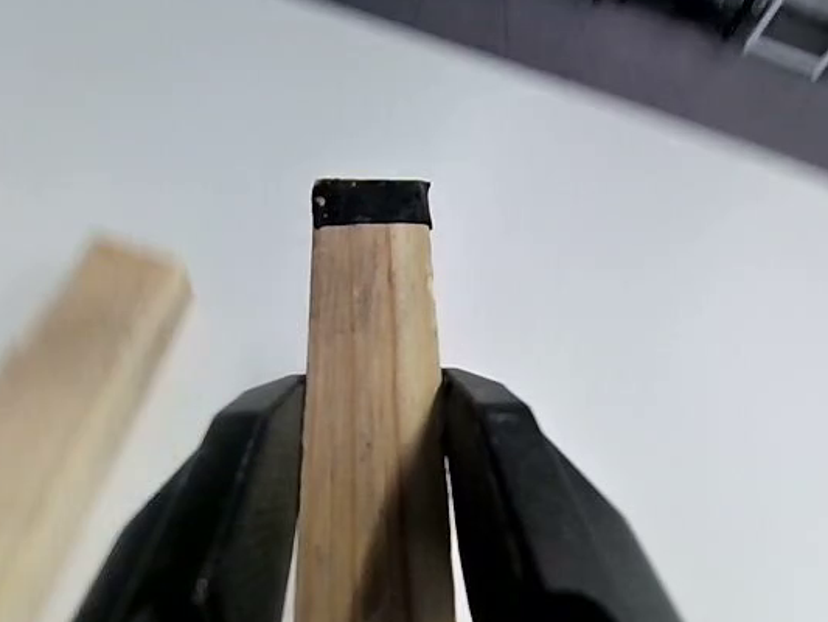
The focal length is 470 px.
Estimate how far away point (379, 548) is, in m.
0.08
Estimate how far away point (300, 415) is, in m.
0.09
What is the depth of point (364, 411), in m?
0.09
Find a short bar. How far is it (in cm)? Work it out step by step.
Location: (370, 310)
Opposite edges: (303, 422), (437, 422)
Apparent size = 437 - 303 = 134 px
Physical size ≈ 2.6 cm
Distance = focal length · physical size / apparent size = 470 · 2.6 / 134 = 9.1 cm
